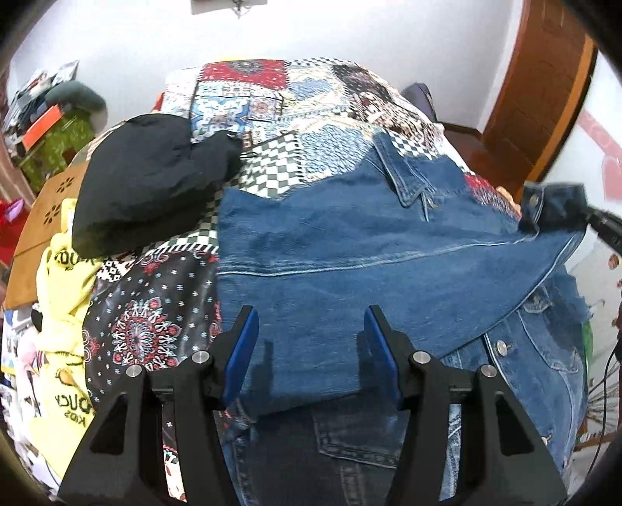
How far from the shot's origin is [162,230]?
26.6cm

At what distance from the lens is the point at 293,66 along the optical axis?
1.910ft

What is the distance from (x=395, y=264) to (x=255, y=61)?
710mm

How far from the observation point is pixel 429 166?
1.033 ft

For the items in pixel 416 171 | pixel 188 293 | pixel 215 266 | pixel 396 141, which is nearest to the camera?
pixel 188 293

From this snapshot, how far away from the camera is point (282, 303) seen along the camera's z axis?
7.13 inches

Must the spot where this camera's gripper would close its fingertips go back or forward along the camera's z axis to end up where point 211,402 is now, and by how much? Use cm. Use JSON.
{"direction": "back", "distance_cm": 7.0}

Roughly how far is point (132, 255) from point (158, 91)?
4.441 ft

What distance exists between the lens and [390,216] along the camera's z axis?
0.858 feet

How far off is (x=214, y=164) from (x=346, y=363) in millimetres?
266

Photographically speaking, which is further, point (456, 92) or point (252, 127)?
point (456, 92)

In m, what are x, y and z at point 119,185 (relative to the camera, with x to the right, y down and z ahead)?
(-0.239, -0.081, 0.217)

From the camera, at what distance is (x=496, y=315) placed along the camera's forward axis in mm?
168

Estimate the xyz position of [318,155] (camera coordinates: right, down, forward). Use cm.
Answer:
(0.9, -13.7, 32.8)

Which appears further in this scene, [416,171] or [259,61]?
[259,61]

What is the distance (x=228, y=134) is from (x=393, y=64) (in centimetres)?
148.9

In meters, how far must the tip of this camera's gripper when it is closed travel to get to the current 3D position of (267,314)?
0.057

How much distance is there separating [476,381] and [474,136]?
8.049ft

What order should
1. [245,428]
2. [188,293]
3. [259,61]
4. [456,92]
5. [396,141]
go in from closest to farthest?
[245,428]
[188,293]
[396,141]
[259,61]
[456,92]

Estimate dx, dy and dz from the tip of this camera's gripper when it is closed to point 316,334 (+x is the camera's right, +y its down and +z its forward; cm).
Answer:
(0.3, 2.6, 3.5)

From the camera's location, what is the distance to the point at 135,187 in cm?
21.9

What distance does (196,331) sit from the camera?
22.6 centimetres

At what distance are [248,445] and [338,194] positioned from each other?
254 mm

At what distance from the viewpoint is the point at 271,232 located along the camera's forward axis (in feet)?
0.709

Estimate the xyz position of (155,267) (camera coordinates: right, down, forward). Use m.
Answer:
(-0.188, 0.021, 0.243)

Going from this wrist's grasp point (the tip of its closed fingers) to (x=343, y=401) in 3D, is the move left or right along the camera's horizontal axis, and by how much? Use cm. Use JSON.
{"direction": "right", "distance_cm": 2.1}

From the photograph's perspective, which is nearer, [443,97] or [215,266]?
[215,266]
